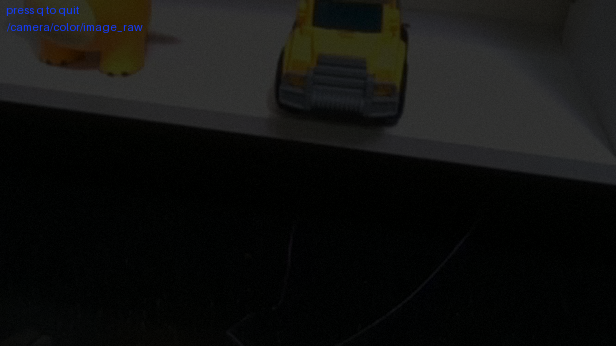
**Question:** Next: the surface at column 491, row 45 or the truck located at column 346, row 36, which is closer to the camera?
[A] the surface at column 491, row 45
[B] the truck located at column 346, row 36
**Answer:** B

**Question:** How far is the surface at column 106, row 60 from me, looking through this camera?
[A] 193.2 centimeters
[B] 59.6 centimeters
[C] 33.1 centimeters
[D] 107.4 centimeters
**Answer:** C

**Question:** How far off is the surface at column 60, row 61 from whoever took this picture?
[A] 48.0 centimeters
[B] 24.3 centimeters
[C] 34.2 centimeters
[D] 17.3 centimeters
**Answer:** C

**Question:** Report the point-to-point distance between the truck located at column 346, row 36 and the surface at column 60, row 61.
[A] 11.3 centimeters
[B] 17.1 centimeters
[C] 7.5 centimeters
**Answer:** B

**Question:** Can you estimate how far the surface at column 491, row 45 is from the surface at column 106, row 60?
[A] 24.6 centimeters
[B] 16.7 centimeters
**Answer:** A

